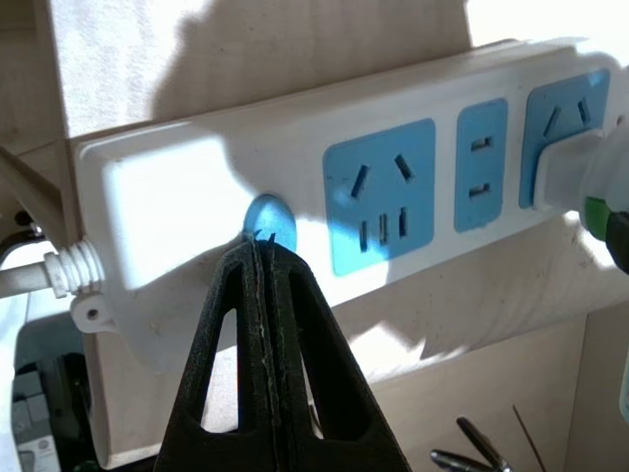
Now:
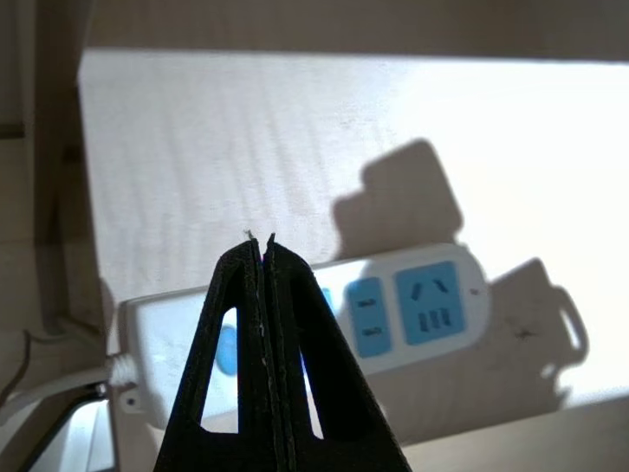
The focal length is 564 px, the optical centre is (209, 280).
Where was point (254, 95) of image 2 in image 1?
out of view
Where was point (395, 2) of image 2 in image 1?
out of view
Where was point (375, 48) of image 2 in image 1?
out of view
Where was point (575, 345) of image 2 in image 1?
out of view
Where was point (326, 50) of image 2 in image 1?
out of view
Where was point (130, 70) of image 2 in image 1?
out of view
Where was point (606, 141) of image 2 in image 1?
out of view
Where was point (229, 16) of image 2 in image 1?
out of view
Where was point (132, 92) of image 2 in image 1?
out of view
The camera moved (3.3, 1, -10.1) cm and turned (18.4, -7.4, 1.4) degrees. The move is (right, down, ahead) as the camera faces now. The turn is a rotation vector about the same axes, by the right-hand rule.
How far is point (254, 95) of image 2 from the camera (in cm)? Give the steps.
Same point in image 1: out of view, so can't triangulate
Depth by eye ≈ 26.6 cm
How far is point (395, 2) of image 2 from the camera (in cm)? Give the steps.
Same point in image 1: out of view, so can't triangulate
Depth by eye ≈ 29.2 cm
